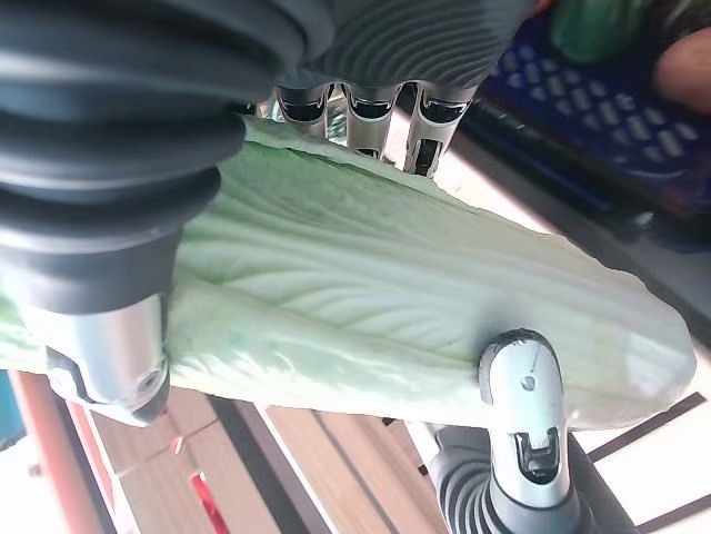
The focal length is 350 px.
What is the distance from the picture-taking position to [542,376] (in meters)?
0.11

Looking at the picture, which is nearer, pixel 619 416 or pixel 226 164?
pixel 226 164

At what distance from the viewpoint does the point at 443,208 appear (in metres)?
0.12

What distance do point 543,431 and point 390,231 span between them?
0.08 metres

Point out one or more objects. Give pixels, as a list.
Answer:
- cabbage (367, 302)

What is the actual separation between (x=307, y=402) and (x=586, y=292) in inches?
4.34

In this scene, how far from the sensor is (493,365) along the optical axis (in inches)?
4.20

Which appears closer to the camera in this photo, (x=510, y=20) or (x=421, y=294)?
(x=510, y=20)

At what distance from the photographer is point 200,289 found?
0.294 feet

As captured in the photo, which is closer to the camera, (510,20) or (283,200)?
(510,20)

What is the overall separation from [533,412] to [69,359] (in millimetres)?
124

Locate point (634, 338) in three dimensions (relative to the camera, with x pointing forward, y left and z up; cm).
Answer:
(13.3, -11.2, -2.1)

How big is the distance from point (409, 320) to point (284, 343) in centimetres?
3.8

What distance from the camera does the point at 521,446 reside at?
0.11 metres

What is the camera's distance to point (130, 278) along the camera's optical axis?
2.44 inches

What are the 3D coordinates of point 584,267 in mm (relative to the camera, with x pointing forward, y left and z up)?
(139, -97, 6)

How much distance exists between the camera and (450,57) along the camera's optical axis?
83mm

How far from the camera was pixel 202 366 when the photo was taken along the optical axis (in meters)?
0.09
